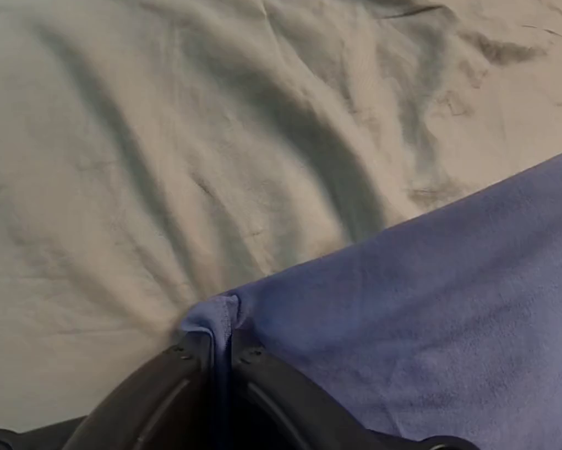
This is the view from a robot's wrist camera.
1. What distance is there between the surface at [394, 48] and the surface at [376, 328]? No need to be exact. Spell it out.
one hundred nineteen millimetres
2. What is the distance between the camera and the surface at [276, 313]? No need to be exact. Spell it out.
one hundred millimetres
3. Give me the range from the camera to the surface at [399, 394]. No need to be exact. Spell it out.
one hundred millimetres
4. Judging from the image, how far is the surface at [252, 278] from the surface at [399, 394]? No need to be exact. Spell it out.
seventy millimetres
